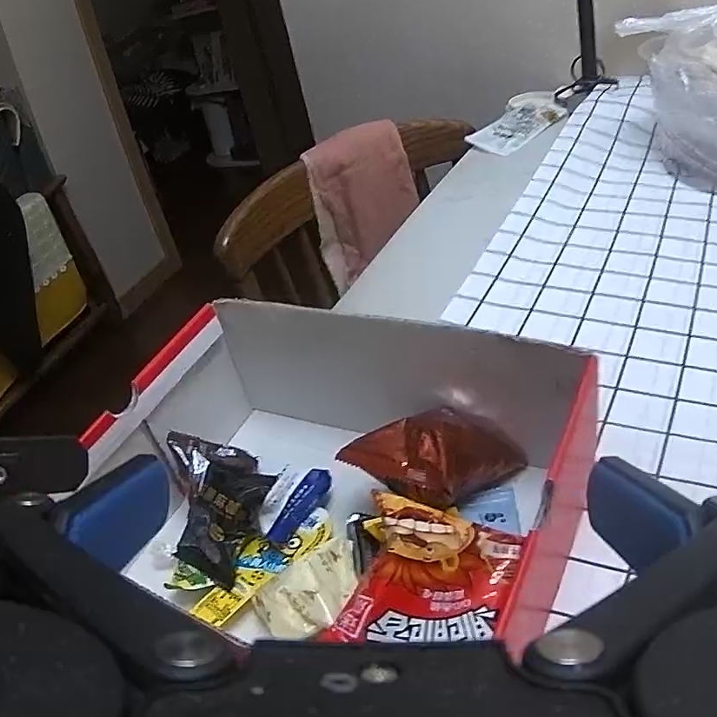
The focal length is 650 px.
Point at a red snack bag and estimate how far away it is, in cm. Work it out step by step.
Pixel: (435, 458)
Edges: (410, 417), (455, 503)
Size in pixels = sqrt((455 - 410)^2 + (503 - 417)^2) = 97 px
Physical size ≈ 5.9 cm
Distance = focal length * physical size / size in pixels = 650 * 5.9 / 97 = 39.5 cm
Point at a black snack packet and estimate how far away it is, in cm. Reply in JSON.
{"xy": [222, 481], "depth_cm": 38.5}
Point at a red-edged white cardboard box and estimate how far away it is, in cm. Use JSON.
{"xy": [286, 384], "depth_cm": 48.3}
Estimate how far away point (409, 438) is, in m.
0.380
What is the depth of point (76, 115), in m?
1.867
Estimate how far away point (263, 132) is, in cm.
287.2
